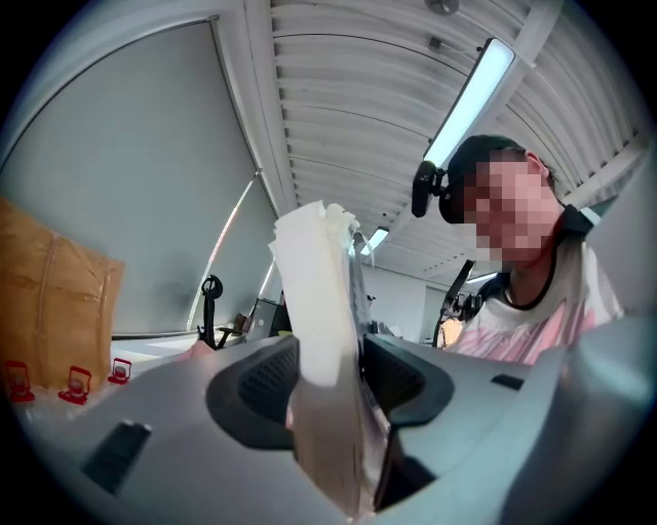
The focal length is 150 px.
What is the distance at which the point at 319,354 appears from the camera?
83 mm

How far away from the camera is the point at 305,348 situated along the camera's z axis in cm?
8.5

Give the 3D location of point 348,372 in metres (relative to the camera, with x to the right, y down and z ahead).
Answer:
(0.011, 0.063, 0.077)

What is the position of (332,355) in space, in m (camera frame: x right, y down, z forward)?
(0.002, 0.054, 0.082)

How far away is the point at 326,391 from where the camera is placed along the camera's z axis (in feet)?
0.250

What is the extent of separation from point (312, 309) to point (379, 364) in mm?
49

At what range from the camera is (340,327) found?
8.6 cm

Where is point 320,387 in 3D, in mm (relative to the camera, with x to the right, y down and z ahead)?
(-5, 74, 77)

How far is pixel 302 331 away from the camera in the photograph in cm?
8.8

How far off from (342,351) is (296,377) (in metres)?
0.034

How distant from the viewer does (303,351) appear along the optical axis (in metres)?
0.085

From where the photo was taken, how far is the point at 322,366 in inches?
3.16

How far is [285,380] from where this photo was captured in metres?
0.073

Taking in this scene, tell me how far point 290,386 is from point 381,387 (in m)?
0.052

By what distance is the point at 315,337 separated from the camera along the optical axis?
8.6 centimetres
